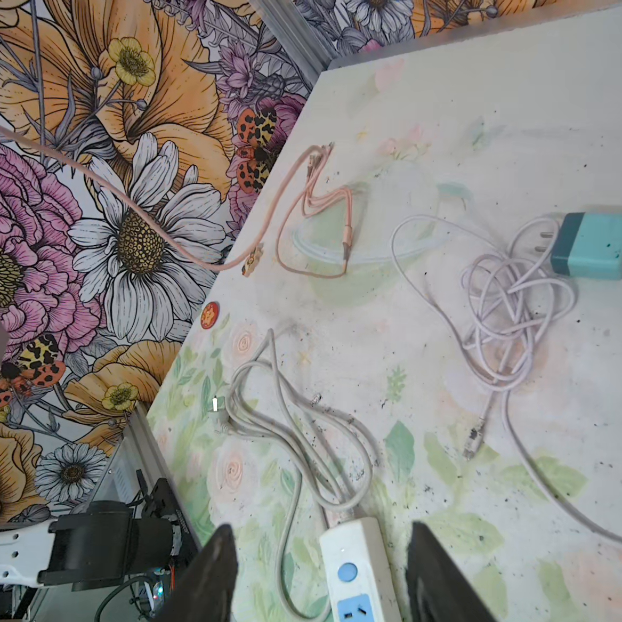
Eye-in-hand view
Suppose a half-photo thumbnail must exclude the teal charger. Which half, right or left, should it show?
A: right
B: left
B: left
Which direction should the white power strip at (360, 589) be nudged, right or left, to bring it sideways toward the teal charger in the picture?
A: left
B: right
B: right
